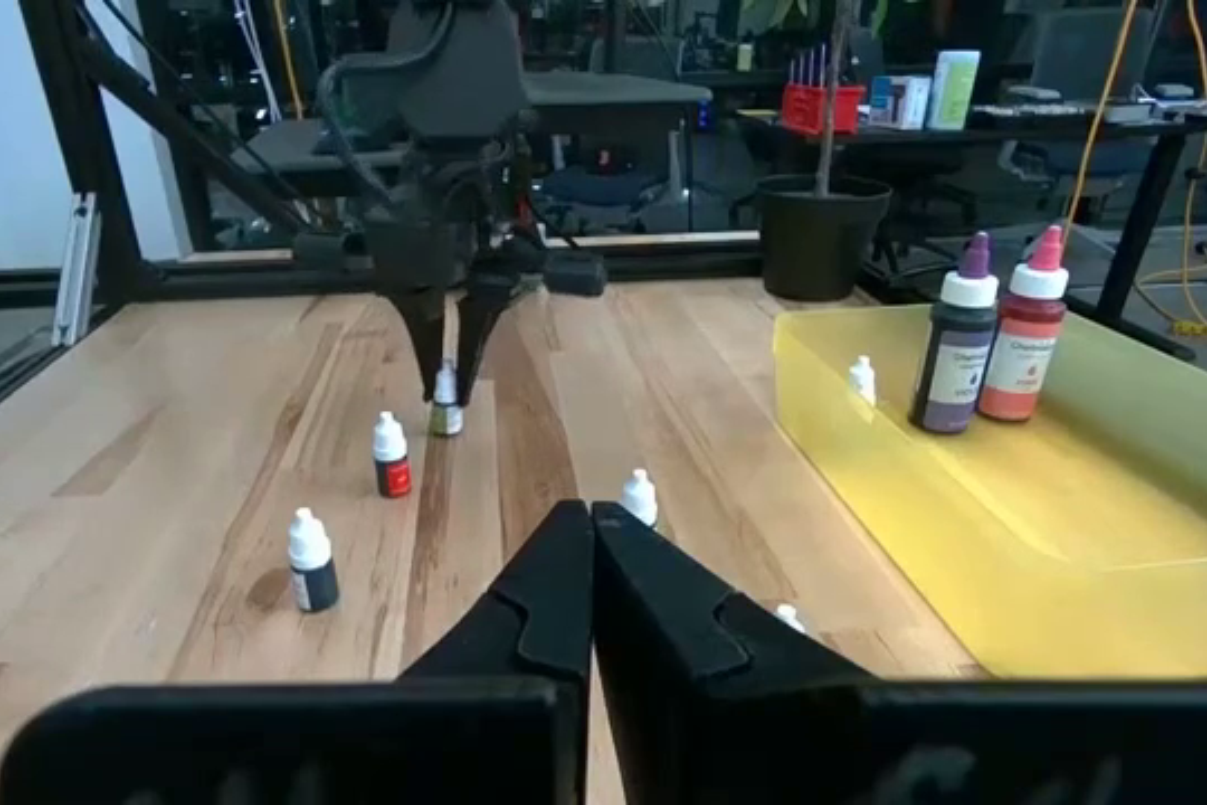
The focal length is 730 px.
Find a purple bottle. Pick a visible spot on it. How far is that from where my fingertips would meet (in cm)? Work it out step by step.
Where the fingertips would meet: pixel (588, 529), depth ≈ 10.9 cm
Purple bottle: pixel (964, 314), depth ≈ 41.9 cm
Forward = object depth − fingertip depth = 41.9 − 10.9 = 31.0 cm
Right of the fingertips ≈ 24.9 cm
Down from the fingertips ≈ -7.2 cm
Total distance = √(forward² + right² + down²) = √(31.0² + 24.9² + (-7.2)²) = 40.4 cm
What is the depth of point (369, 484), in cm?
41.9
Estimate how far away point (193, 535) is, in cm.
38.0
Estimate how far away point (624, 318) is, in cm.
64.5
